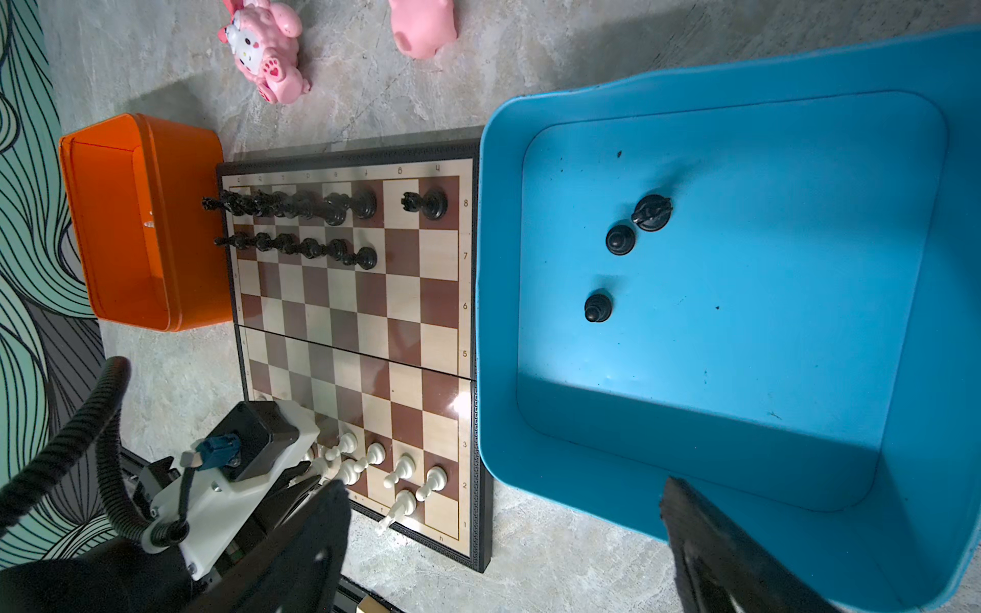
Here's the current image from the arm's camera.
### Keeping the camera still, which direction would the blue tray at x=774, y=373 have to move to be centred left-to-right in the image? Answer left or right.
left

### which way does the orange tray at x=165, y=241 need to move to get to the pink kitty figurine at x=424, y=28? left or right?
right

### Judging by the camera view, is the board at x=355, y=341 farther away than 0.4 meters from the gripper's fingertips, straight-line?
No.

### To end up at the orange tray at x=165, y=241, does the pink kitty figurine have to move farther from the camera or closer to it?
farther

### The board at x=355, y=341 stays put while the blue tray at x=774, y=373 is moved to it. Is that move closer to the camera or farther from the camera?
farther

### Take the pink kitty figurine as the reference point: in the frame, is the orange tray at x=165, y=241 up or down from it?
down

